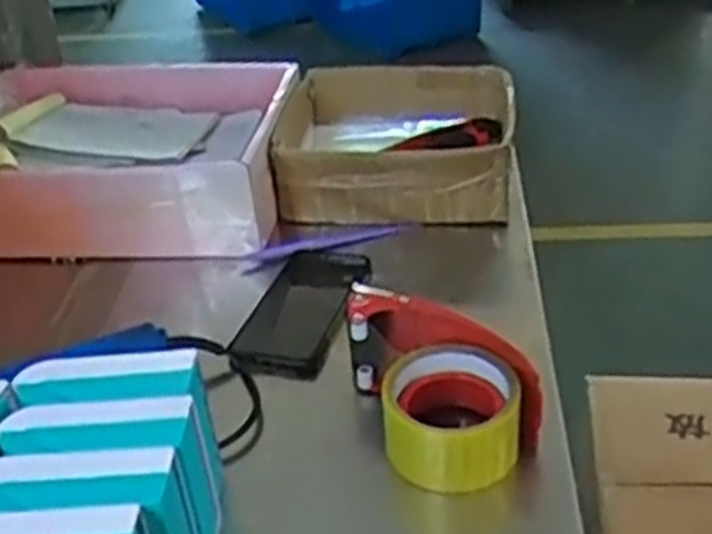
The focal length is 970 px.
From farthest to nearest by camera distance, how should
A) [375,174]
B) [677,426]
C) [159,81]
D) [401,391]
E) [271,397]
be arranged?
[677,426] → [159,81] → [375,174] → [271,397] → [401,391]

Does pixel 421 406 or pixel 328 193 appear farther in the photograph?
pixel 328 193

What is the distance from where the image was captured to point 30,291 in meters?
0.949

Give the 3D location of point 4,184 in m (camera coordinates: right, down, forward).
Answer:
(-0.330, -0.078, 0.907)

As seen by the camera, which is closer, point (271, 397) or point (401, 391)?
point (401, 391)

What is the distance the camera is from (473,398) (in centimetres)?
67.3

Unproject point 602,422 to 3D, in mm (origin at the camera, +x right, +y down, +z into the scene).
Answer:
(303, 192, 1208)

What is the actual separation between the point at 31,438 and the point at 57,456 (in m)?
0.026

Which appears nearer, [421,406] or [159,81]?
[421,406]

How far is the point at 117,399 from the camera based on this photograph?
592 mm

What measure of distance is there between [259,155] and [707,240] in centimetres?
138.5

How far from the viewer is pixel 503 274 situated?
0.903 meters

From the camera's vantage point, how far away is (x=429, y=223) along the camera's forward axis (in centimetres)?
93.3

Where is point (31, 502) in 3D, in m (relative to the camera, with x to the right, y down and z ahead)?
(-0.178, 0.129, 0.532)

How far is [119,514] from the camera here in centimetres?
51.3

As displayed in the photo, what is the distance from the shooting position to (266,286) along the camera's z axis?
0.901 metres

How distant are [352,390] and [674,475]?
57.2 cm

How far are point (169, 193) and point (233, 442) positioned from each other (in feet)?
0.944

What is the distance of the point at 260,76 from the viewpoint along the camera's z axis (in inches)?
41.29

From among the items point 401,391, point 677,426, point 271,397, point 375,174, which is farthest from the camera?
point 677,426

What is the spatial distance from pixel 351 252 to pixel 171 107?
31.6 cm

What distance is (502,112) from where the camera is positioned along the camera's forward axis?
1018 millimetres
